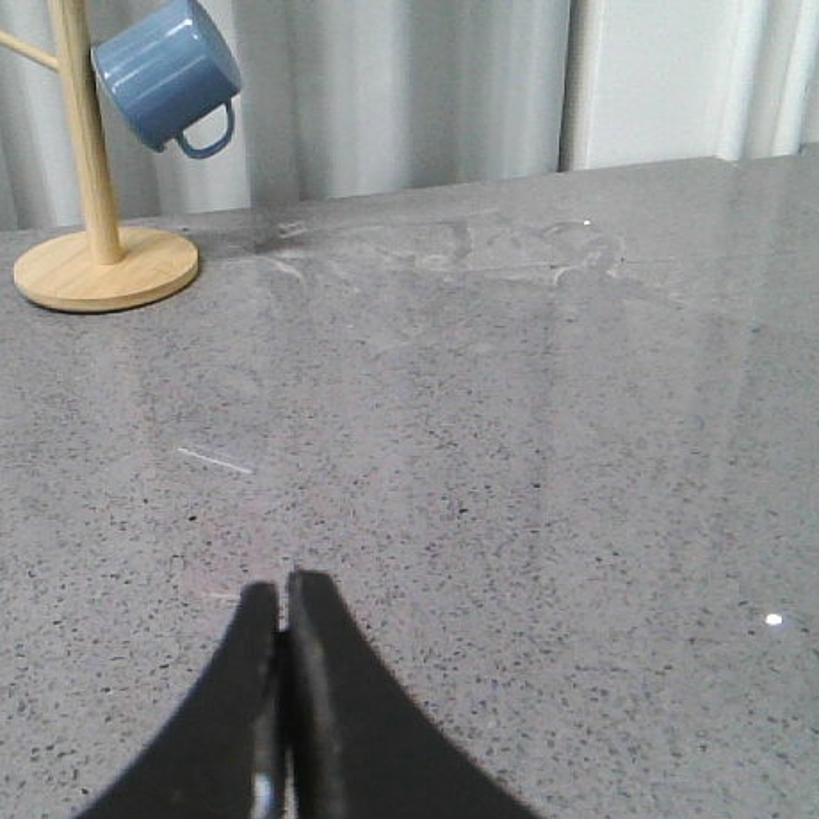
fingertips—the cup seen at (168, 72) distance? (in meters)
0.450m
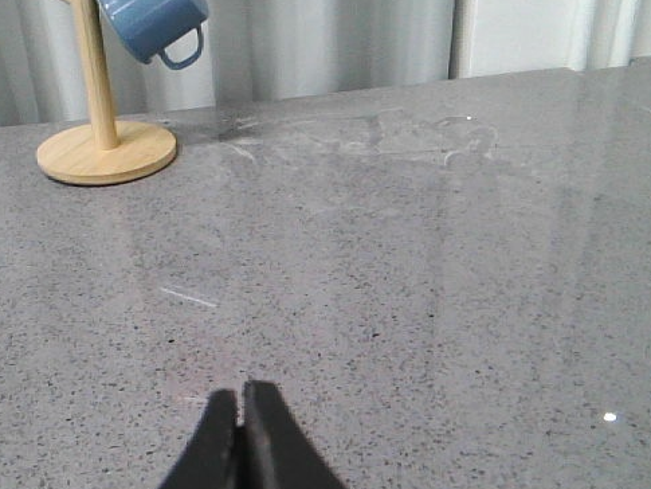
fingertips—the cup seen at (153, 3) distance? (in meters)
0.450m
